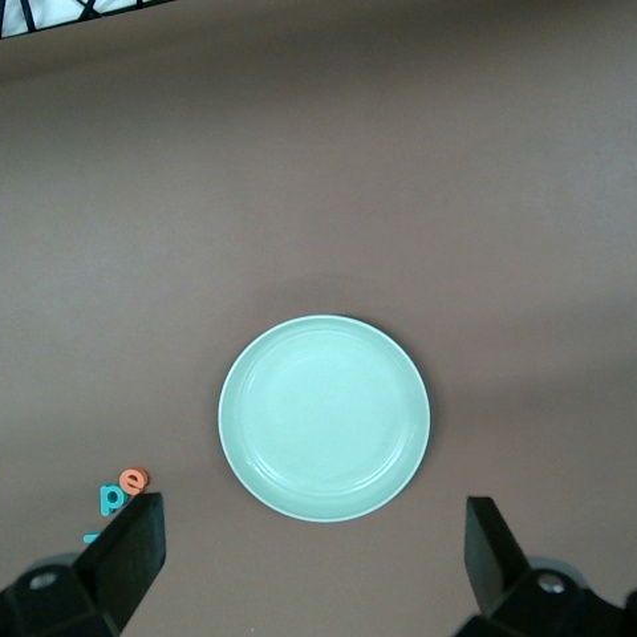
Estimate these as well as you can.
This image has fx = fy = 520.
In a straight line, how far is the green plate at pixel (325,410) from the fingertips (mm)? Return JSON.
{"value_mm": 339}
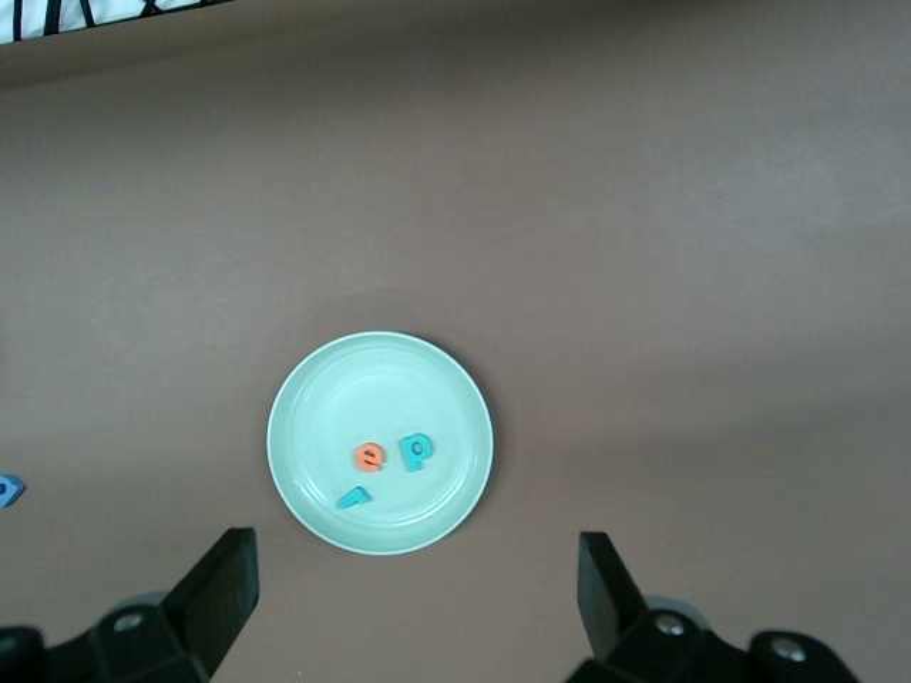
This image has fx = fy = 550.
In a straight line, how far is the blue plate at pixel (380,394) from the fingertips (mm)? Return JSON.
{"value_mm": 341}
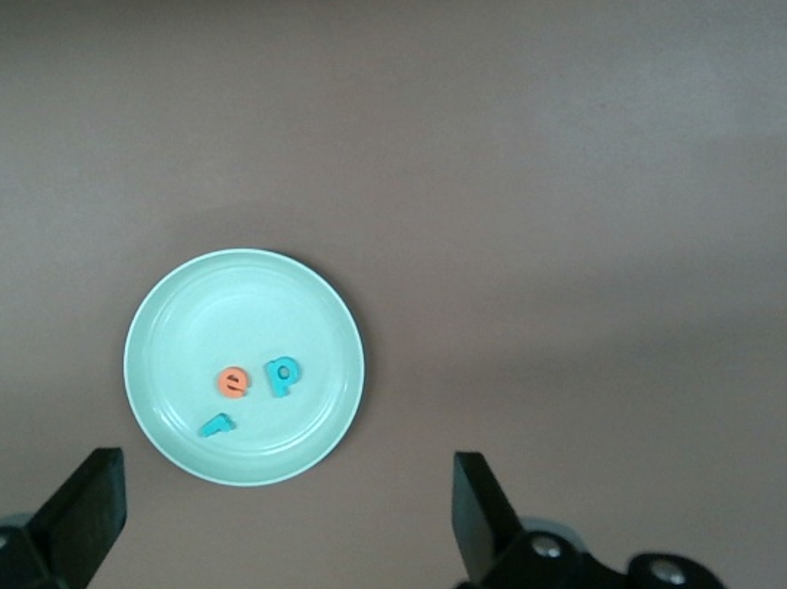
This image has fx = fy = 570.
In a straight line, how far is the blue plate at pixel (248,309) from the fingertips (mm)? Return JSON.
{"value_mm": 322}
